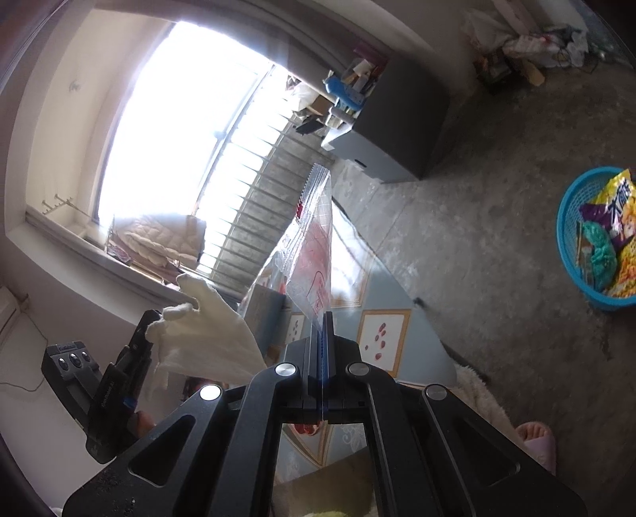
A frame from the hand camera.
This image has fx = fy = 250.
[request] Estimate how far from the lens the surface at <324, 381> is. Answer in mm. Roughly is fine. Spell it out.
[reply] eighty-one millimetres
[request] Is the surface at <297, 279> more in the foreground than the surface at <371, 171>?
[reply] yes
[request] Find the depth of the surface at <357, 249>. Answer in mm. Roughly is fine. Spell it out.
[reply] three hundred forty-four millimetres
